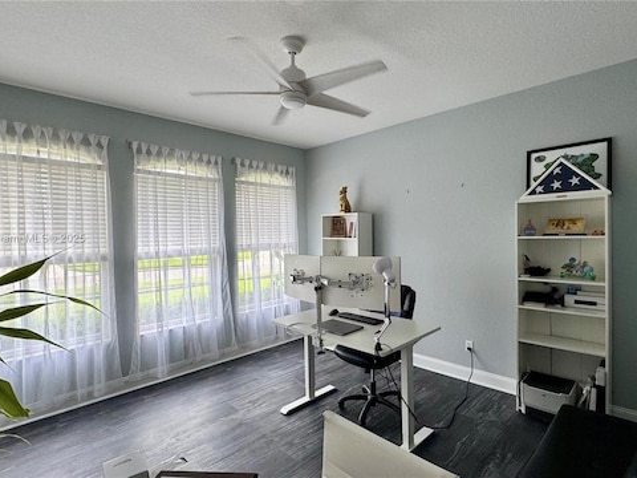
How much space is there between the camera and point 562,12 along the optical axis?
1694 mm

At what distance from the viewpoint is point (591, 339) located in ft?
7.70

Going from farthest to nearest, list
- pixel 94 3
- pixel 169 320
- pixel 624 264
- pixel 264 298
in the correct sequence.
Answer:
pixel 264 298, pixel 169 320, pixel 624 264, pixel 94 3

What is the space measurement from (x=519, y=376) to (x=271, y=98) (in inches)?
119

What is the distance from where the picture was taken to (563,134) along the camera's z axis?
8.14 ft

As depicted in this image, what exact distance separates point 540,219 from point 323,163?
266 cm

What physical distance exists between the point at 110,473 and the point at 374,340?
1.41m

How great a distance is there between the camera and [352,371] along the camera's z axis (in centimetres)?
330

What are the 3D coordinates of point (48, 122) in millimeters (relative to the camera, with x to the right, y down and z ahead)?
(-2141, -927, 2818)

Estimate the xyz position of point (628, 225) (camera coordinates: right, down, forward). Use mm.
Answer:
(2173, -97, 2197)

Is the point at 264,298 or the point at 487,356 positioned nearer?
the point at 487,356

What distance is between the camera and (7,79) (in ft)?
8.56

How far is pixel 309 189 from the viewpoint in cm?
461

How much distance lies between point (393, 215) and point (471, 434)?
2.15 meters

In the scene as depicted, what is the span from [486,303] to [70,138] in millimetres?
3806

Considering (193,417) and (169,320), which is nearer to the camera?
(193,417)

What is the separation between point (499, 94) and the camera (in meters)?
2.78

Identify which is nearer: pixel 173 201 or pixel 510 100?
pixel 510 100

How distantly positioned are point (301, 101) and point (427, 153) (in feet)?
5.92

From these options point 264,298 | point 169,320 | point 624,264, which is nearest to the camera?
point 624,264

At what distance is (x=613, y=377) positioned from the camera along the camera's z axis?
227 cm

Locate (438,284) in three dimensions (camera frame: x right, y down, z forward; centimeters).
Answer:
(122, 46, 328)

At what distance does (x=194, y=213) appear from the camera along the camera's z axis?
3.54 meters
